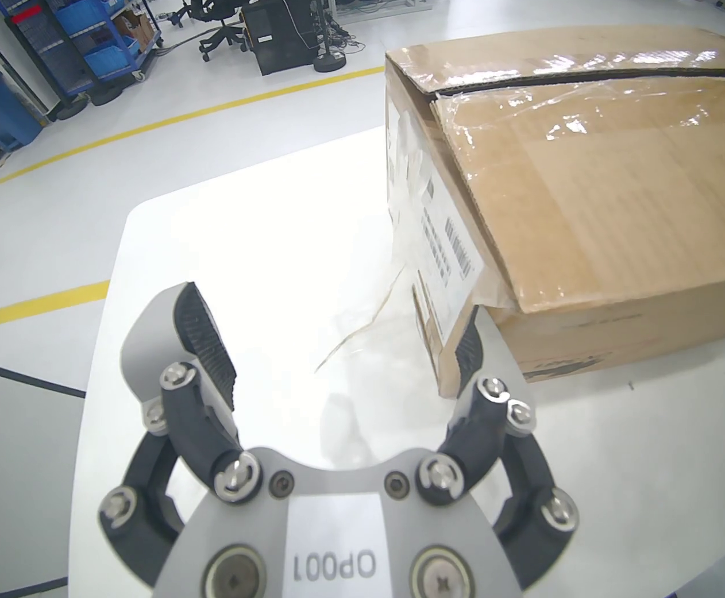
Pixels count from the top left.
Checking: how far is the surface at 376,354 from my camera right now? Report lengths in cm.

26.9 centimeters

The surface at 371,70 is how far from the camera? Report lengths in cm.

191.2 centimeters

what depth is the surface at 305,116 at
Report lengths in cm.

169.3 centimeters

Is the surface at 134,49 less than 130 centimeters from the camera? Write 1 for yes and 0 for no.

0

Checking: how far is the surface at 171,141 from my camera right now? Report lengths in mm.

1734 millimeters

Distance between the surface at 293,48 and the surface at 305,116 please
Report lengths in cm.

82.5 centimeters

